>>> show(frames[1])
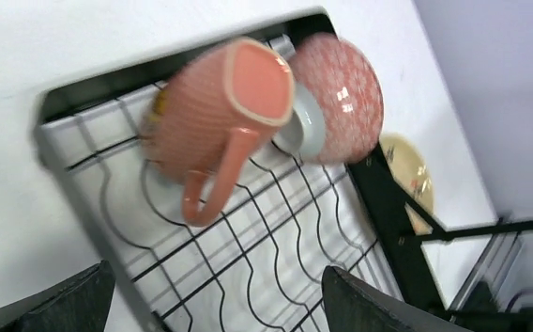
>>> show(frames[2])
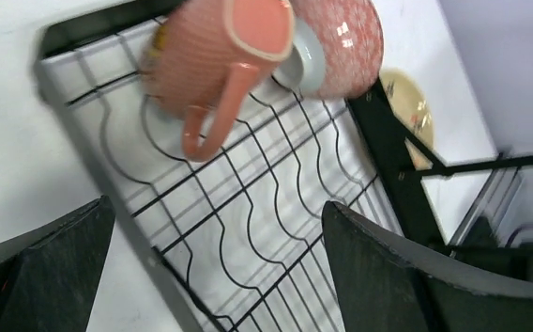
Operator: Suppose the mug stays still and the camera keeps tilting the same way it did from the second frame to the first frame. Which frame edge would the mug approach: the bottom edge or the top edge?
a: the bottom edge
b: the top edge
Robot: a
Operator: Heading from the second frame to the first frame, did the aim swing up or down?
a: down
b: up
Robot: b
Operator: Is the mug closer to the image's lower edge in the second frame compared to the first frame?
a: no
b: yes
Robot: a
